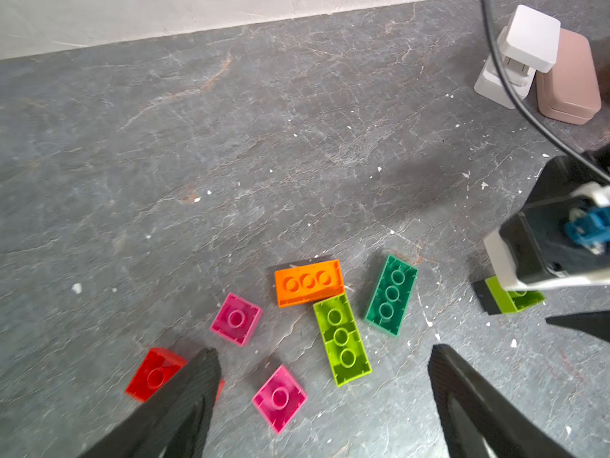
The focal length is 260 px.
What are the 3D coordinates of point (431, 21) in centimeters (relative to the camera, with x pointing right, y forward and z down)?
(21.8, 41.1, -33.3)

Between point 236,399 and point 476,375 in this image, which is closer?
point 476,375

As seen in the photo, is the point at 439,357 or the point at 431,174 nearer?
the point at 439,357

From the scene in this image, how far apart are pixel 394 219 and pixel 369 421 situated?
0.182m

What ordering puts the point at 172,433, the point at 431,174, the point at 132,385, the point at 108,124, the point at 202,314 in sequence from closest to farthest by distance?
the point at 172,433, the point at 132,385, the point at 202,314, the point at 431,174, the point at 108,124

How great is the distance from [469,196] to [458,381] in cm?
27.9

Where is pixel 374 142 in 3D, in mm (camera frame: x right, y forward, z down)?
(91, 320, -104)

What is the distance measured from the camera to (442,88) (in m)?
0.355

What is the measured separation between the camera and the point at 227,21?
407 millimetres

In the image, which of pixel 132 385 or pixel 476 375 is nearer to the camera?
pixel 476 375

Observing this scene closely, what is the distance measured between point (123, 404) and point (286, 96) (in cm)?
35.0

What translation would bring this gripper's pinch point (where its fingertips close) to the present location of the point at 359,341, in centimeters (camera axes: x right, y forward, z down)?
(4.0, 12.4, 4.3)

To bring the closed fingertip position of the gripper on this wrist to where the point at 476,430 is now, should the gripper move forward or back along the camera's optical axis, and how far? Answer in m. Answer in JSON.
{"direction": "back", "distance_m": 0.030}

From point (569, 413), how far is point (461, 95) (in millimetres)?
363

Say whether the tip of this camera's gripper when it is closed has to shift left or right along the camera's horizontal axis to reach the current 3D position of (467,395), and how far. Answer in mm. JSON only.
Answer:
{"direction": "right", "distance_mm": 38}

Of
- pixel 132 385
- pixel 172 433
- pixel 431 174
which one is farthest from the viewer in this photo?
pixel 431 174

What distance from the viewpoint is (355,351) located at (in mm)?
224

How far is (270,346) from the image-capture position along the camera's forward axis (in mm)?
242

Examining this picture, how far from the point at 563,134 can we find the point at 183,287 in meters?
0.518

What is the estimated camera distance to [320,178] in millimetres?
302

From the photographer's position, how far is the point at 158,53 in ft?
1.232

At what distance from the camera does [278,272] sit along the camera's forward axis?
9.87 inches

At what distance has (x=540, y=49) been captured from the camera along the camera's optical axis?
294 millimetres

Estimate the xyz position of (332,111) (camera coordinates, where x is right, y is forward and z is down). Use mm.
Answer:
(38, 339, -149)

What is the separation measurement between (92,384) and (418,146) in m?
0.401

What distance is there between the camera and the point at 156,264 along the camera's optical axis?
0.882 feet

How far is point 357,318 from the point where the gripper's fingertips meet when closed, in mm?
162
